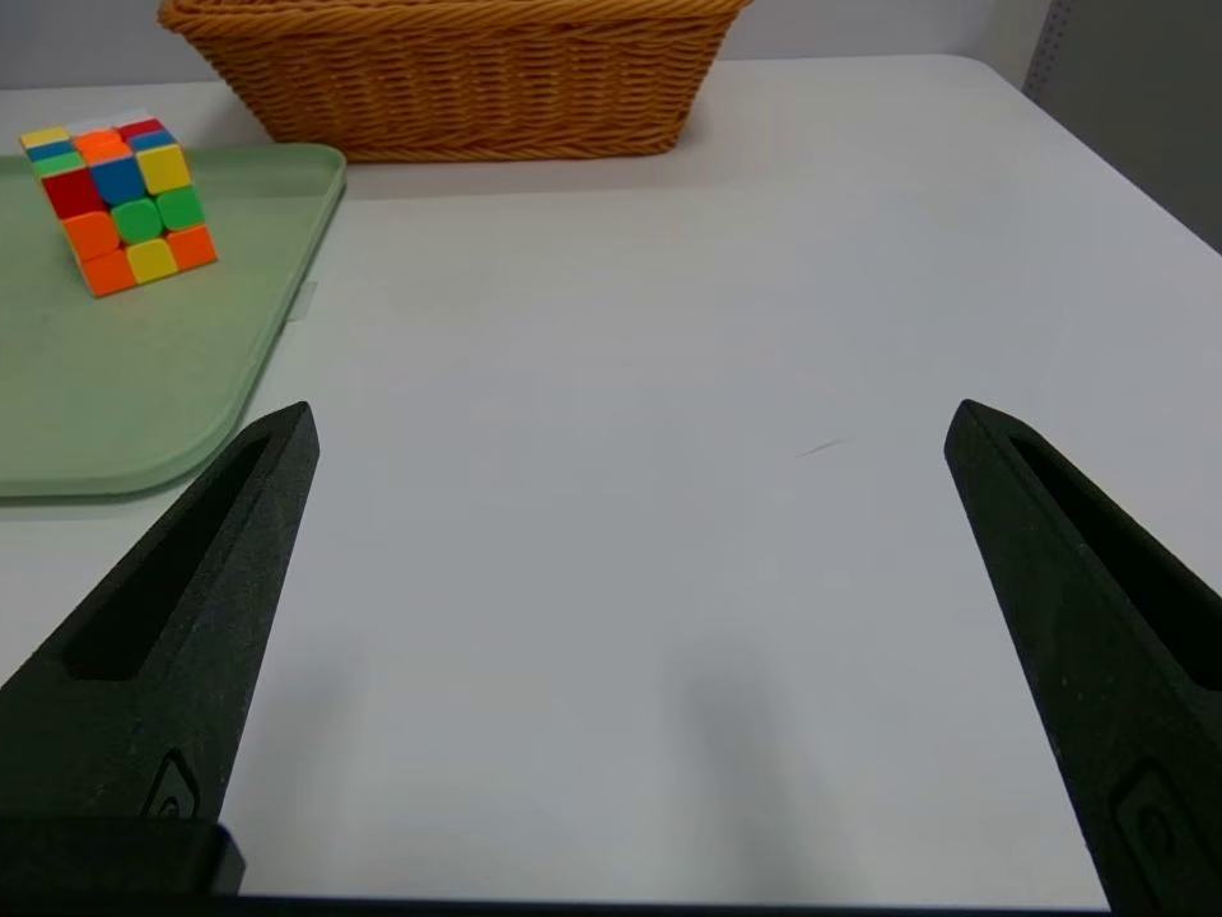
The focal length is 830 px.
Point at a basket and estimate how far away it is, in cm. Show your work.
Location: (406, 80)
Opposite edges: (225, 80), (702, 80)
Apparent span = 702 - 225 = 477 px
Actual span ≈ 24.0 cm
Depth = focal length × actual span / apparent span = 830 × 24.0 / 477 = 41.8 cm
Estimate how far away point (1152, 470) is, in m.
0.258
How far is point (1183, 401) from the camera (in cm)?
28.3
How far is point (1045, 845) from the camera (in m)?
0.175
